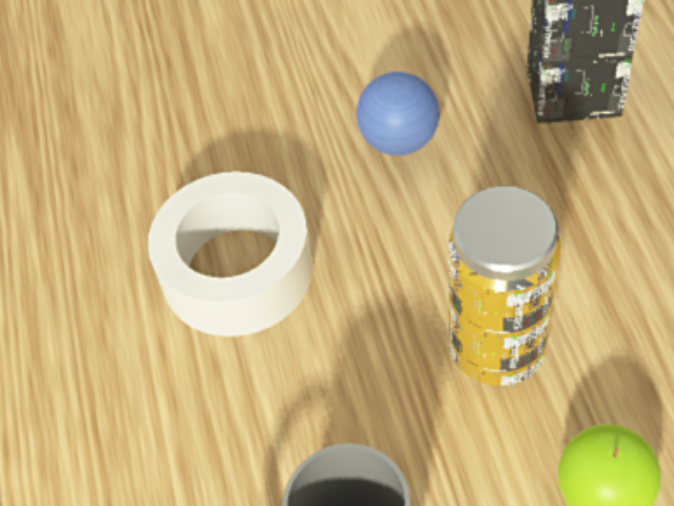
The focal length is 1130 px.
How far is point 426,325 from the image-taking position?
828 mm

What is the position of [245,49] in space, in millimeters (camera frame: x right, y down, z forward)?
(-80, -179, 1001)

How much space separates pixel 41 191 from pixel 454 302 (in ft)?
1.243

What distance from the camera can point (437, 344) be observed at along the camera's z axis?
2.683ft

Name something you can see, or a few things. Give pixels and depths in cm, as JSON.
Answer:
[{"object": "jar", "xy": [502, 283], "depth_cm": 68.6}]

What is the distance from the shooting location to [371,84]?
0.887 m

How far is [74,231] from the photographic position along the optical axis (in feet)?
2.965

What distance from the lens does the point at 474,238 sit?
686mm

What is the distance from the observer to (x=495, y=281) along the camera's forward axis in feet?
2.251

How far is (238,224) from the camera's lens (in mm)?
884

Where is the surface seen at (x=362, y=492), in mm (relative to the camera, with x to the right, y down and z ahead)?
(16, 152, 720)

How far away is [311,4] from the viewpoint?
1.027 metres
